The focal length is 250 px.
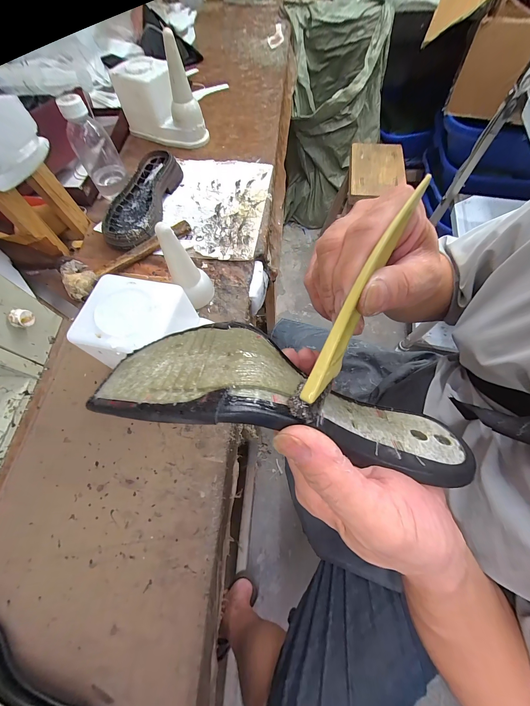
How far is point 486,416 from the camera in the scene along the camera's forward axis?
0.217 meters

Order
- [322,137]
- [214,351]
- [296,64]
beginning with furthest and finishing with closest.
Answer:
[322,137], [296,64], [214,351]

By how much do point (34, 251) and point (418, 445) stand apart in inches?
24.63

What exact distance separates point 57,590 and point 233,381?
366 millimetres

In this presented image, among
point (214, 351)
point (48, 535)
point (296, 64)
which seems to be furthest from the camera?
point (296, 64)

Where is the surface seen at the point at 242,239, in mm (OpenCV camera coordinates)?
(-43, -215, 481)

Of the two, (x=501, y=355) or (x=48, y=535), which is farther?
(x=48, y=535)

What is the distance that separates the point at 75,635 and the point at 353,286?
0.430 m

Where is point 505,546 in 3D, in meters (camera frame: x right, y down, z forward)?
(0.176, 0.142, 0.185)

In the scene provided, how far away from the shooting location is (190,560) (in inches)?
11.35

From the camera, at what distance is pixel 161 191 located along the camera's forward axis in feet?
1.707

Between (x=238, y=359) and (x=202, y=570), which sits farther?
(x=202, y=570)

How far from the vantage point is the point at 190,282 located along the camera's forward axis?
0.393 m

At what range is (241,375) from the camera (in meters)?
0.125

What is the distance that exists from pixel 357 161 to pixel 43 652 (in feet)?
4.432

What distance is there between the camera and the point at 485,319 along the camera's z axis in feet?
0.822

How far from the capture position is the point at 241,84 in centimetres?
73.3

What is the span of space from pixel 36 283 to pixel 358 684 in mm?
772

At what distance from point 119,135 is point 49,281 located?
47.0 cm

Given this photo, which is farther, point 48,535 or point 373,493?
point 48,535

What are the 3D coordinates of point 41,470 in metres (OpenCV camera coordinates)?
(-0.292, 0.153, 0.330)

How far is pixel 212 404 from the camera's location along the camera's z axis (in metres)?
0.111

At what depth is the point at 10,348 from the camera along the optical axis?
34.6cm
